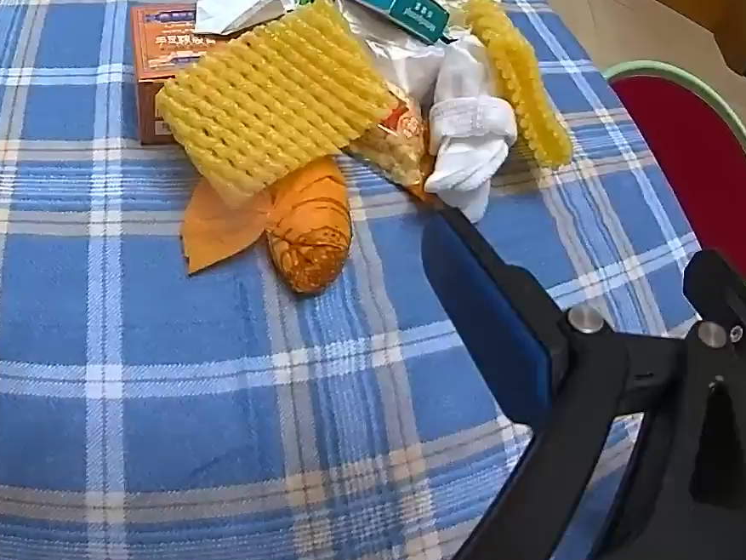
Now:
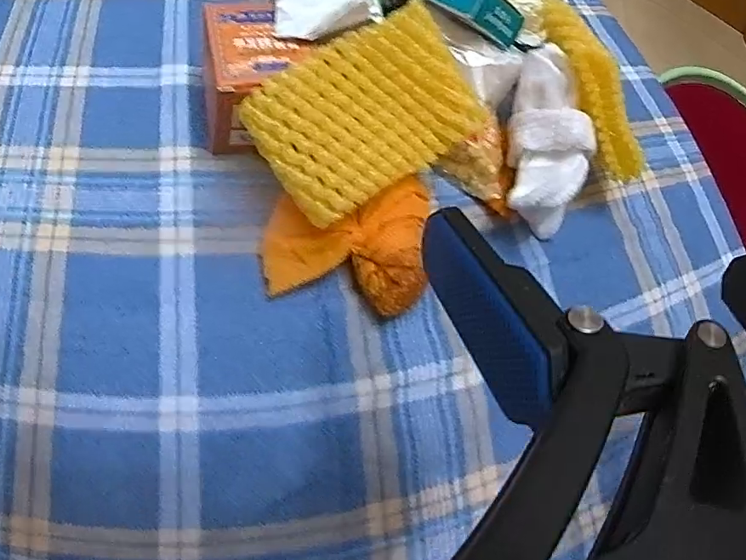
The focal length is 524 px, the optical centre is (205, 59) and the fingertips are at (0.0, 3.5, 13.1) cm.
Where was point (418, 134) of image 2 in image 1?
[328, 120]
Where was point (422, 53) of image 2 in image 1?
[329, 44]
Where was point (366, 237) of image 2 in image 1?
[279, 218]
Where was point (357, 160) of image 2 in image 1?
[266, 143]
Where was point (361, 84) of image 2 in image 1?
[270, 74]
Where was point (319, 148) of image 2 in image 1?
[229, 132]
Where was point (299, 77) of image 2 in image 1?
[210, 68]
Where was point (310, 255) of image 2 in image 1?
[227, 235]
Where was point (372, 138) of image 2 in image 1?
[281, 123]
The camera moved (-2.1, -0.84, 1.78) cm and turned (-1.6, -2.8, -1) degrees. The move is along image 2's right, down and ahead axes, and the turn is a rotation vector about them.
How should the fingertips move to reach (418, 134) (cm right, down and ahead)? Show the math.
Same point in image 1: (328, 120)
Lens distortion: too large to triangulate
Estimated depth ≈ 18.2 cm
Right of the camera ≈ 7.9 cm
Down from the camera ≈ 2.8 cm
From the fingertips = (right, down, depth) − fingertips = (7.9, 2.8, 18.2) − (0.0, 3.5, 13.1) = (7.9, -0.7, 5.1) cm
Would closing now pinch that exact spot? no
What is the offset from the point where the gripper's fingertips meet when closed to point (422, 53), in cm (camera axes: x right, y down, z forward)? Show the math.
Same point in image 1: (329, 44)
Lens distortion: too large to triangulate
Estimated depth ≈ 18.0 cm
Right of the camera ≈ 7.9 cm
Down from the camera ≈ -0.2 cm
From the fingertips = (right, down, depth) − fingertips = (7.9, -0.2, 18.0) − (0.0, 3.5, 13.1) = (7.9, -3.7, 4.9) cm
Would closing now pinch that exact spot? no
